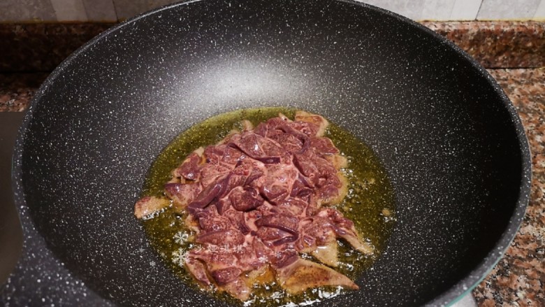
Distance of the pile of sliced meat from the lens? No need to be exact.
The camera is 44 centimetres from the pile of sliced meat.
